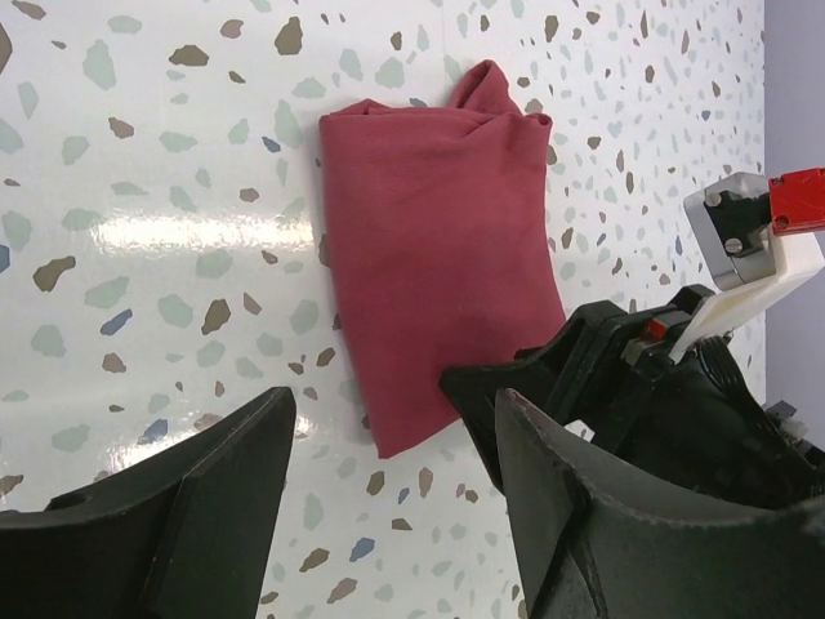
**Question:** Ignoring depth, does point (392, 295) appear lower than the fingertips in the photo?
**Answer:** no

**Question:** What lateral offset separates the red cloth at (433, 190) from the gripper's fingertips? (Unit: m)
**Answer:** 0.02 m to the right

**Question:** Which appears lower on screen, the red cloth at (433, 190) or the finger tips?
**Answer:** the finger tips

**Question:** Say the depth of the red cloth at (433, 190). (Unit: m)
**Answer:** 0.32 m

